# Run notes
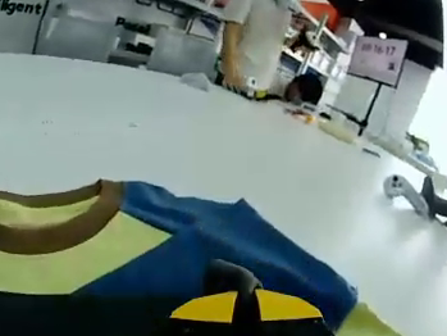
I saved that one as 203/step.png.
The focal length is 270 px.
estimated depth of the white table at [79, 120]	32.2 centimeters
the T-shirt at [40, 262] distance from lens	12.3 centimeters
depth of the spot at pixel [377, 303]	19.1 centimeters
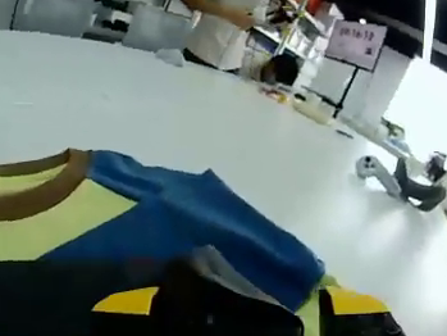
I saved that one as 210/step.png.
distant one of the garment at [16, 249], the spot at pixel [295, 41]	the spot at pixel [295, 41]
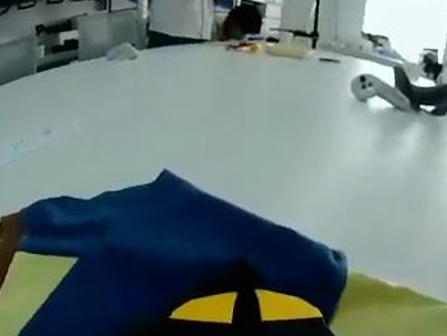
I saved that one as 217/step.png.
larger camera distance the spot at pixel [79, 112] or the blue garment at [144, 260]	the spot at pixel [79, 112]
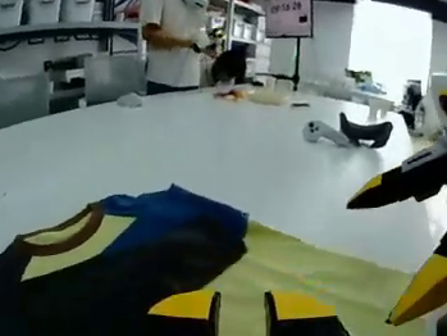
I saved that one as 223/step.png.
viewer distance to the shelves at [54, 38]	210.8 centimeters
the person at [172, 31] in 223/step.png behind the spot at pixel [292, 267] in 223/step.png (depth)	108.2 centimeters
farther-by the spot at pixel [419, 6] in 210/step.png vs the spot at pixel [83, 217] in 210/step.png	282.5 centimeters
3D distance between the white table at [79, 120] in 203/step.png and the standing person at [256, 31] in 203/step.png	117.7 centimeters
